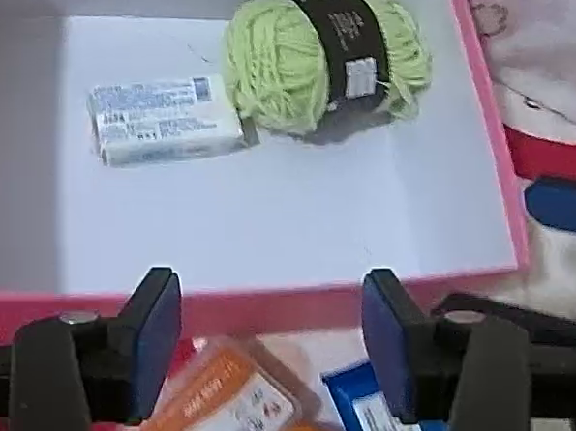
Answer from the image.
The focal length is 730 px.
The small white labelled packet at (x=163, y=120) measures 4.5 cm across.
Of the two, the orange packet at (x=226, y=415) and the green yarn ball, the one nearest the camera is the orange packet.
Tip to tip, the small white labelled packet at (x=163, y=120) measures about 8.0 cm.
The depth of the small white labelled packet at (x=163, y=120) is 38.8 cm.
